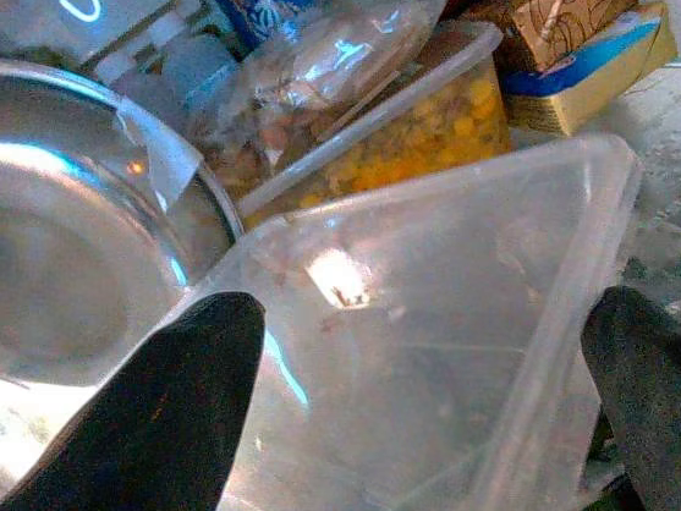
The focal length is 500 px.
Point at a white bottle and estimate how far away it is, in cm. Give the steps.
Location: (199, 65)
Endpoints: (162, 75), (216, 39)
Apparent size = sqrt((216 - 162)^2 + (75 - 39)^2) = 65 px
Real size: about 4.0 cm
Distance from the camera = focal length * real size / apparent size = 500 * 4.0 / 65 = 30.8 cm
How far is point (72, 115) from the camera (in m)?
0.19
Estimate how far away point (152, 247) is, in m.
0.21
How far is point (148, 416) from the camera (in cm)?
6.1
